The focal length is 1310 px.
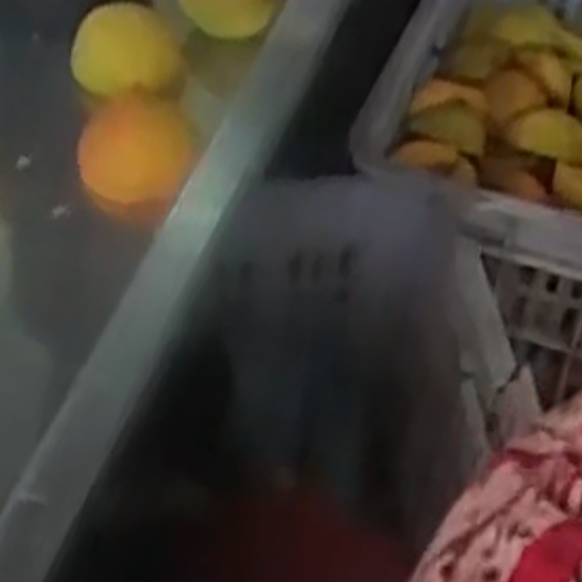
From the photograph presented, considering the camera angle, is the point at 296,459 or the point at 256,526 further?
the point at 296,459

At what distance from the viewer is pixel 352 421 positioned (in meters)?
0.87

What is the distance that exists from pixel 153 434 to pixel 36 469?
1.203ft

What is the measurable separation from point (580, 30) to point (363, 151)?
0.17 meters

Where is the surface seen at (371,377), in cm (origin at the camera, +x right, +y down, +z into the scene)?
(5.2, 5.7, 85.4)

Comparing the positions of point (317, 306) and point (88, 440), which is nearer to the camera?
point (88, 440)

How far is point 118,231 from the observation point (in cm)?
59.6

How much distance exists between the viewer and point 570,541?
0.983 feet

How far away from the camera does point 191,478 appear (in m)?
0.83

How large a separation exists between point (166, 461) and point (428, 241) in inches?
8.79

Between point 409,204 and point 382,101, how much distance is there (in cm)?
12.8

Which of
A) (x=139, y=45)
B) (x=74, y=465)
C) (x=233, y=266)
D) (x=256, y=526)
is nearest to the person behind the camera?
(x=74, y=465)

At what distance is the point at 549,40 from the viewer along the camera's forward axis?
32.95 inches

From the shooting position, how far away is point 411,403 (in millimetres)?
862

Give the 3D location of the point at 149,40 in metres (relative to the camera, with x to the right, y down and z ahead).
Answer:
(-0.069, -0.122, 0.637)

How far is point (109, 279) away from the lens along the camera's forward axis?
585 millimetres

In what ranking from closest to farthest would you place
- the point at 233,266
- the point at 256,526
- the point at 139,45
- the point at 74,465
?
1. the point at 74,465
2. the point at 139,45
3. the point at 256,526
4. the point at 233,266

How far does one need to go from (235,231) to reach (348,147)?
84 millimetres

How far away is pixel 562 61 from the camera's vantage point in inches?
32.87

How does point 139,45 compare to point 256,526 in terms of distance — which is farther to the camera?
point 256,526

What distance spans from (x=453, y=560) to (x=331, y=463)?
22.51 inches

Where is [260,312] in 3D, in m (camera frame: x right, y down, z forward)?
(-0.020, 0.014, 0.835)

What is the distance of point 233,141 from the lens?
72.9cm
